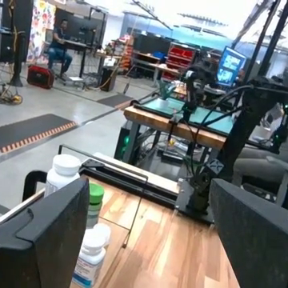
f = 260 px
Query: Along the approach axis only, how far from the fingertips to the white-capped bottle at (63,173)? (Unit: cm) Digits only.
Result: 34.9
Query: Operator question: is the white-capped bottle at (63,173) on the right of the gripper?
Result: no
